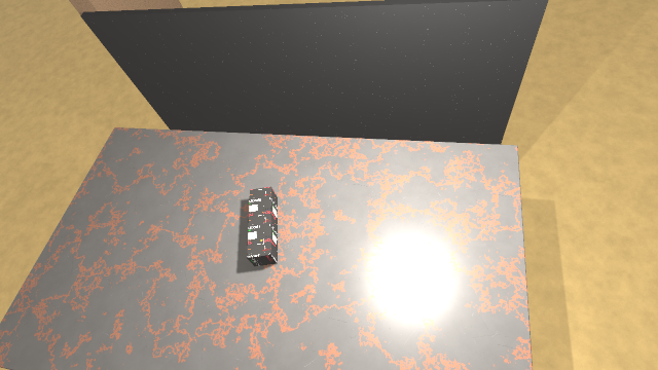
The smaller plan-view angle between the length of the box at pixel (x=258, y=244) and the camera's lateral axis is 86 deg.
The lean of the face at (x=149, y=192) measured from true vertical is 90 deg.
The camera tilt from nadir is 33 deg.
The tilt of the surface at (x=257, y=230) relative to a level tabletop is 0 deg.
